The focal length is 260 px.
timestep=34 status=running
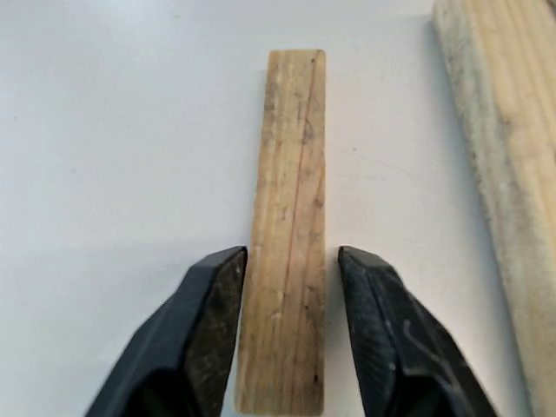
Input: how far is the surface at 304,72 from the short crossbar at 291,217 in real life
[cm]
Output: 6.5 centimetres
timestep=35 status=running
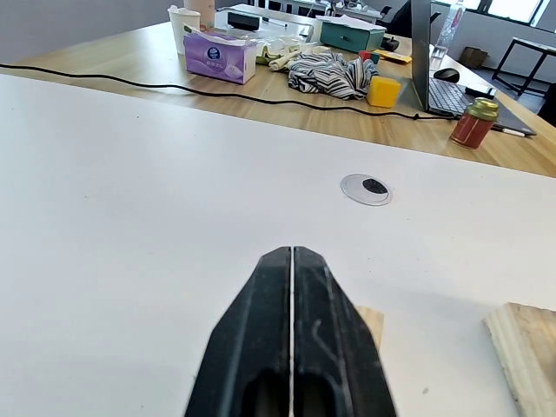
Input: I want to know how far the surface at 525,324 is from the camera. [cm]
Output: 17.9 centimetres
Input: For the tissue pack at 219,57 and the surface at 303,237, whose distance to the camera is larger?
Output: the tissue pack at 219,57
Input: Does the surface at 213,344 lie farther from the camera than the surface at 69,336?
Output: nope
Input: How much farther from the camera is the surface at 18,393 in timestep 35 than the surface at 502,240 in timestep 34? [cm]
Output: 3.8 centimetres
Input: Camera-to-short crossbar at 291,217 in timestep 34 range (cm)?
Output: 9.7 centimetres
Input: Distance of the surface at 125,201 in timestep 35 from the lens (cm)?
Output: 24.2 centimetres
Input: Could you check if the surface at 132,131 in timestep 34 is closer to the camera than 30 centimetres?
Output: yep
